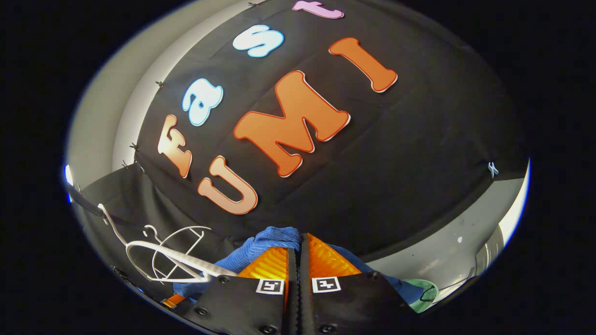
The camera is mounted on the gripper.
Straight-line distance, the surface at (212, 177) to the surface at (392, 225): 101.7 cm.
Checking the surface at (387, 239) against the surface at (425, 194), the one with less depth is the surface at (425, 194).
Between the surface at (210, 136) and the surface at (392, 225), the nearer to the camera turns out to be the surface at (210, 136).
